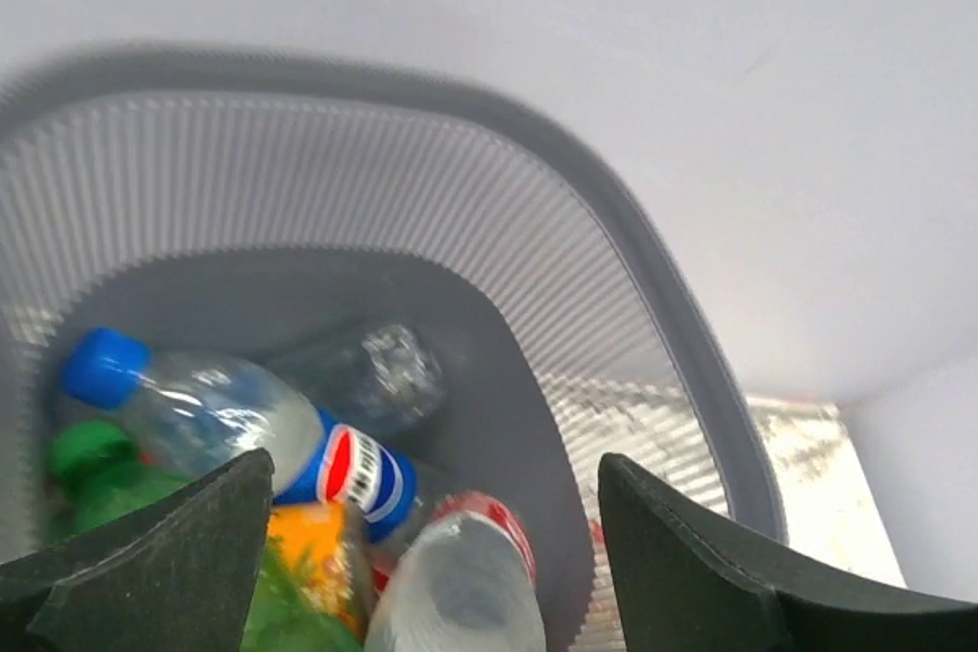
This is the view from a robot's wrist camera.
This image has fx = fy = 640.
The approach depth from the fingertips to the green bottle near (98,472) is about 5 centimetres.
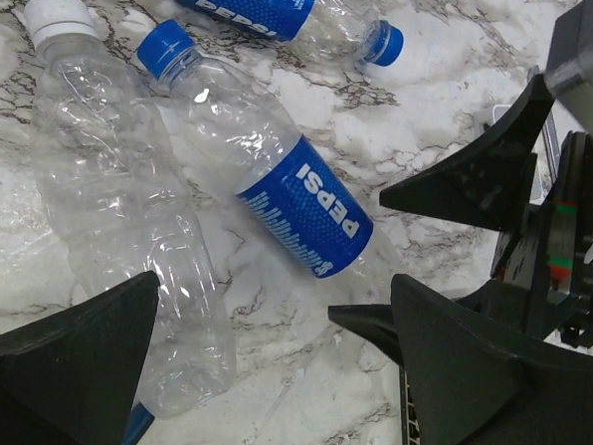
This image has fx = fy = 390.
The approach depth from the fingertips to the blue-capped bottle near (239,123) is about 11 centimetres.
